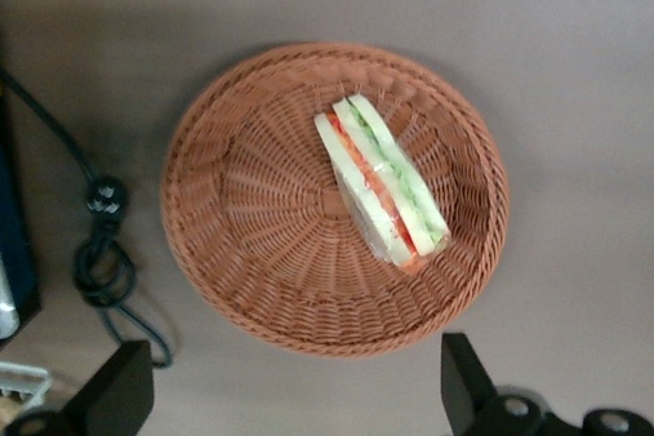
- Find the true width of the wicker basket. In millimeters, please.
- Something like 288 mm.
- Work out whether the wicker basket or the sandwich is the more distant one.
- The wicker basket.
